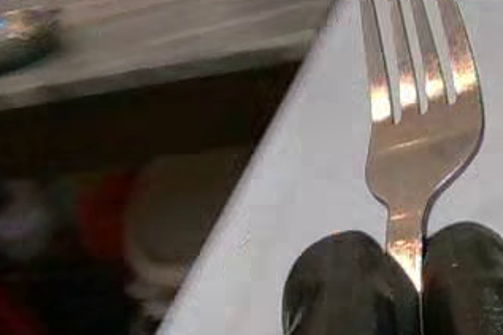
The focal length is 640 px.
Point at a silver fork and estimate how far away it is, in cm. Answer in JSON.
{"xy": [421, 150], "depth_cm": 11.8}
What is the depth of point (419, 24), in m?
0.137
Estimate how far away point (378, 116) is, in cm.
12.5
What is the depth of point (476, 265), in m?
0.079
